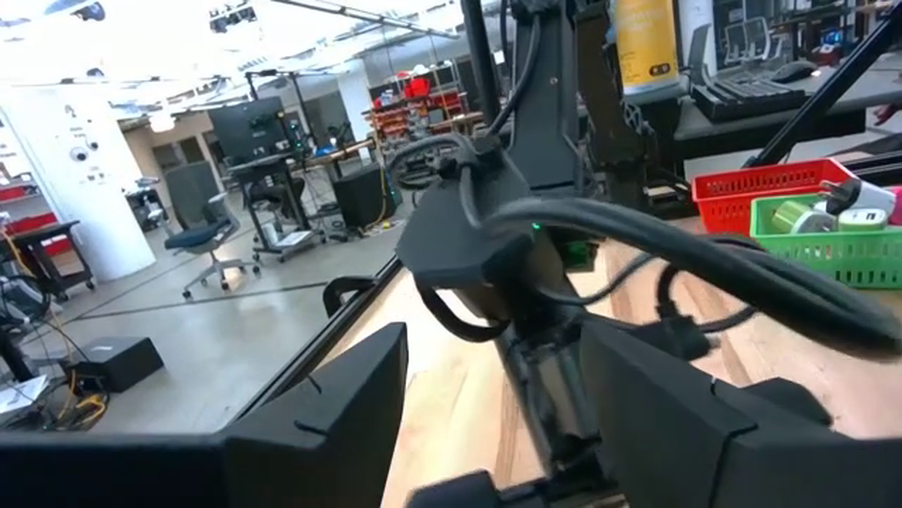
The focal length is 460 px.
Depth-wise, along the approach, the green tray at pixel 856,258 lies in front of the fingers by 25.5 centimetres.
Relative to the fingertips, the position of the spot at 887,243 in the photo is higher.
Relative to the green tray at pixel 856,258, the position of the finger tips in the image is lower.
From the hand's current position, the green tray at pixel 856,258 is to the right.
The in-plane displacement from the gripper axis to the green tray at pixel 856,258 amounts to 32.0 centimetres right and 7.2 centimetres down.
